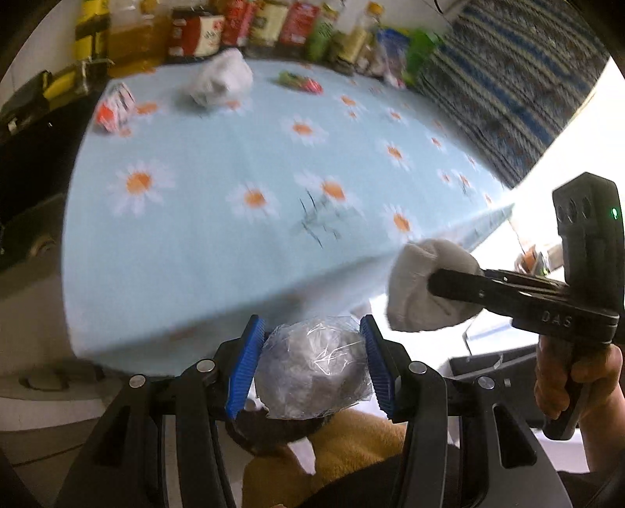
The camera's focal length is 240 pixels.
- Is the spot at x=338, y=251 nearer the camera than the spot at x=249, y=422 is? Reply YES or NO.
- YES
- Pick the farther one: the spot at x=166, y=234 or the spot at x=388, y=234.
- the spot at x=388, y=234
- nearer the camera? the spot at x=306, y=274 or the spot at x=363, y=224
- the spot at x=306, y=274
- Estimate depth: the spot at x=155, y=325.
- 121 millimeters
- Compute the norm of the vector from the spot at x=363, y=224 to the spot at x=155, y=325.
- 184 millimeters
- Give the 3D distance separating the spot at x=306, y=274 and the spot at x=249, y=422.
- 410 millimeters
